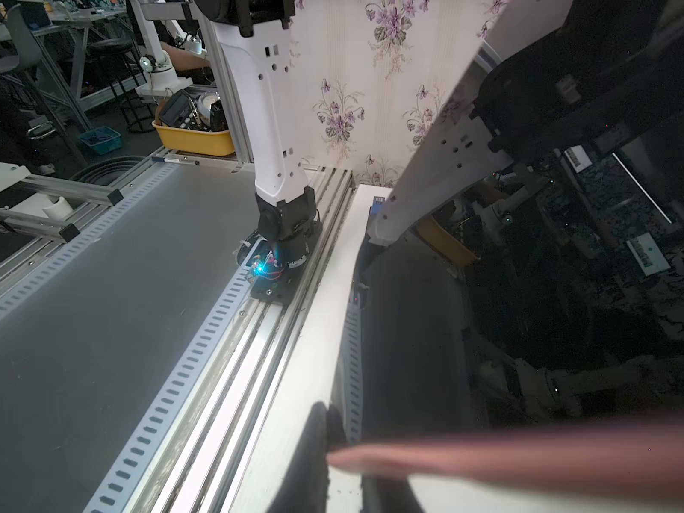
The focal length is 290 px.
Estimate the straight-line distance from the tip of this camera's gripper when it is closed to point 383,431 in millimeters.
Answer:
51

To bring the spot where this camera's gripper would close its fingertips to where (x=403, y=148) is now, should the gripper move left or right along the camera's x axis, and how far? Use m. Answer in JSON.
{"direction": "right", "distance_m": 0.147}

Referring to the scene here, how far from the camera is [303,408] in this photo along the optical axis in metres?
0.368

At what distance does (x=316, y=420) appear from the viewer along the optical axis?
0.092m

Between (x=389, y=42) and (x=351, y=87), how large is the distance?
0.108 meters

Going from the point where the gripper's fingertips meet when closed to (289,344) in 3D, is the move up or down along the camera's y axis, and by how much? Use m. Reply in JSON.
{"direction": "down", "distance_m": 0.072}

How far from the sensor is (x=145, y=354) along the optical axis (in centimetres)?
41.7

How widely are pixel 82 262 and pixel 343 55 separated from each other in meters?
0.636

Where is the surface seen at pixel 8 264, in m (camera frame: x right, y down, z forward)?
(-0.632, 0.015, 0.538)

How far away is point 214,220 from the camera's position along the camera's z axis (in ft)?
2.032

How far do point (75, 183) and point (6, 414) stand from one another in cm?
53.0

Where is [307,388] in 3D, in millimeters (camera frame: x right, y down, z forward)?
(-46, 164, 384)

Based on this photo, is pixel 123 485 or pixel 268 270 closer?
pixel 123 485

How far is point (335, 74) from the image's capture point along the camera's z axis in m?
0.616

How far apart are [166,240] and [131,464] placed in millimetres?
372

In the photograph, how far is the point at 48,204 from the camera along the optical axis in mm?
652

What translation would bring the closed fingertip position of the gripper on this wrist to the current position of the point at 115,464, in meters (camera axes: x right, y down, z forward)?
(-0.259, 0.172, 0.233)

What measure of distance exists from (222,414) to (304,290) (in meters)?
0.203

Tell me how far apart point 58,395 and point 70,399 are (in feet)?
0.070

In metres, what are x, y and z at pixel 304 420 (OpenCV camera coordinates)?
(-0.046, 0.190, 0.357)

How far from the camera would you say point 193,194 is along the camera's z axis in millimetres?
687

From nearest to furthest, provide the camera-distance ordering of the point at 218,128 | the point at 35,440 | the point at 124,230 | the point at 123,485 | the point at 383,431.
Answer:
the point at 383,431 < the point at 123,485 < the point at 35,440 < the point at 124,230 < the point at 218,128

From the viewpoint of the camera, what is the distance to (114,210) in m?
0.646

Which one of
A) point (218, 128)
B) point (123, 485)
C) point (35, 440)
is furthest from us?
point (218, 128)

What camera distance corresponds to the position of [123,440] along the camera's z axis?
34.4 centimetres

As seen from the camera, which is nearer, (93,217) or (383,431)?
(383,431)

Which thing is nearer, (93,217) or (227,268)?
(227,268)
